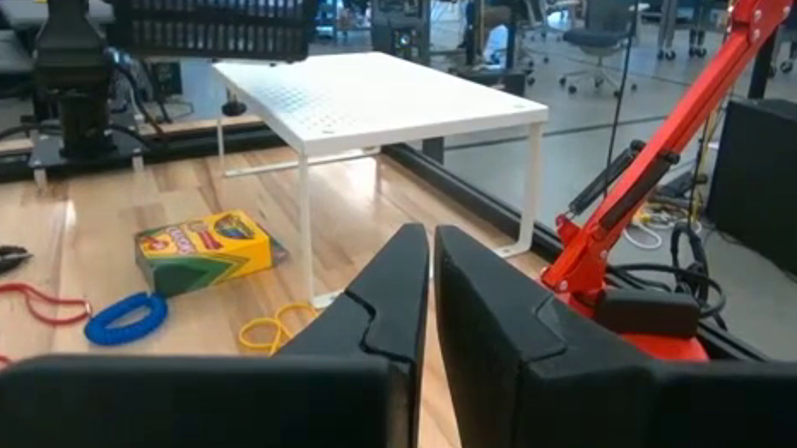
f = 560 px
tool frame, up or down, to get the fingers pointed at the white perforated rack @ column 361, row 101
You'd move down.
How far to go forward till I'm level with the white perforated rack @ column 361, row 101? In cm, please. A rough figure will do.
Still 37 cm.
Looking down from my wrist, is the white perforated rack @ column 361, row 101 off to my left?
yes
